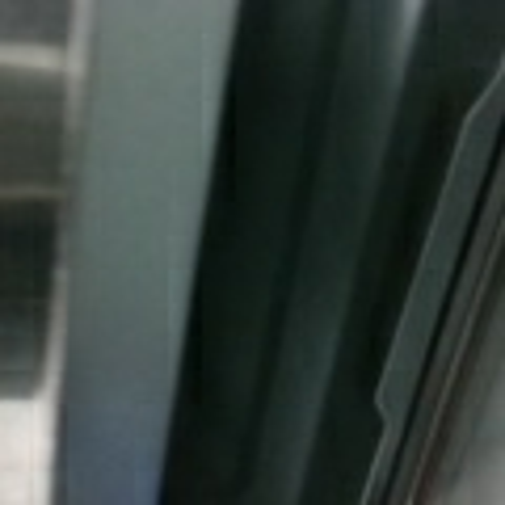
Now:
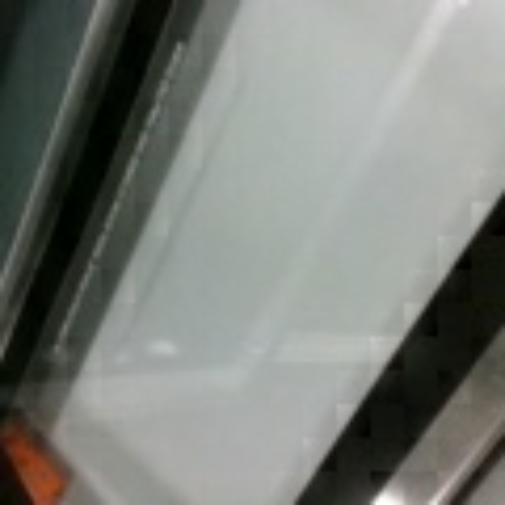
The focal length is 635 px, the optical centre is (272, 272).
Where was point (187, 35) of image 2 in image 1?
out of view
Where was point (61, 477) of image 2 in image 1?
out of view
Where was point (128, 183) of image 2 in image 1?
out of view
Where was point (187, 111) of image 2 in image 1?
out of view
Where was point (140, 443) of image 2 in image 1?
out of view
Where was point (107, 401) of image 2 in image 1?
out of view
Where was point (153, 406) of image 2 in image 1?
out of view
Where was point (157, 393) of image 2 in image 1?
out of view
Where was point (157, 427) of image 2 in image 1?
out of view
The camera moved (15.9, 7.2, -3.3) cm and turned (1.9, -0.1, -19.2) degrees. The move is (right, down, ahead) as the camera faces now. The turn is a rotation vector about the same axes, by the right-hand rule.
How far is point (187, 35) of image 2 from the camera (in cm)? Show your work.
Same point in image 1: out of view, so can't triangulate
Depth by eye ≈ 24.3 cm
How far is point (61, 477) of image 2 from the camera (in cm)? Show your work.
Same point in image 1: out of view, so can't triangulate
Depth by eye ≈ 30.1 cm
